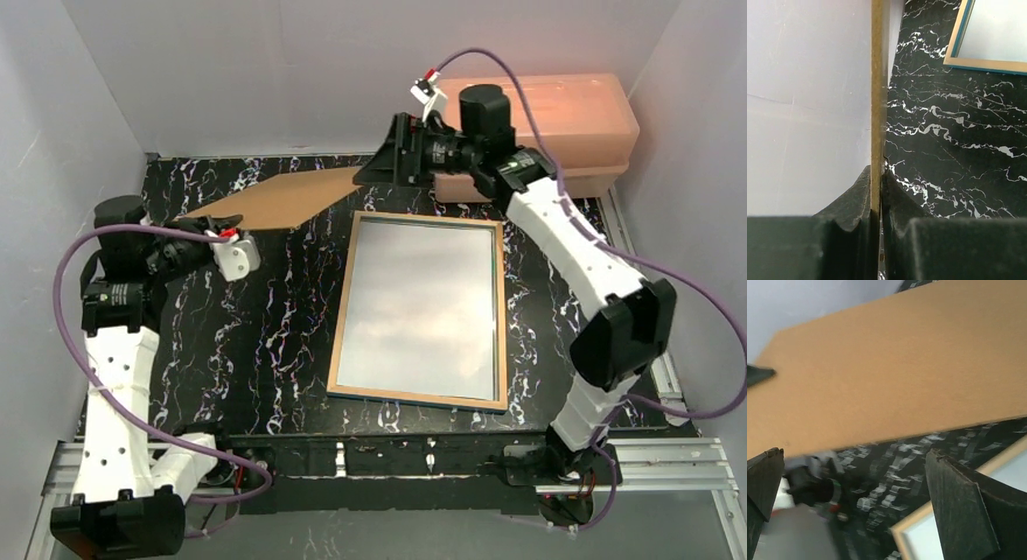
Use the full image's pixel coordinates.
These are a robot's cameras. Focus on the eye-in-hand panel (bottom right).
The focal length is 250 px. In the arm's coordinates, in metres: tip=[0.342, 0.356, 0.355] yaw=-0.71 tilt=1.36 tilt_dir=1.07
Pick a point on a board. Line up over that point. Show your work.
Board: pixel (921, 367)
Spot straight below the gripper: (1011, 496)
Offset right in the picture ≈ 0.016 m, ignoring height (the point only appears left of the landing spot because of the viewpoint)
Offset up in the picture ≈ 0.085 m
Picture right, in the arm's axes = (cos(yaw), sin(yaw)) = (cos(-0.71), sin(-0.71)) = (0.758, -0.652)
Picture up, in the arm's axes = (-sin(yaw), cos(yaw)) = (0.652, 0.758)
Move = offset right × picture right + offset up × picture up = 0.016 × (0.758, -0.652) + 0.085 × (0.652, 0.758) = (0.068, 0.054) m
Target = tip + move = (0.342, 0.356) + (0.068, 0.054) = (0.410, 0.410) m
Distance to move = √(0.068² + 0.054²) = 0.087 m
Lined up to begin with (within 0.02 m)? 0.087 ≥ 0.02, so no
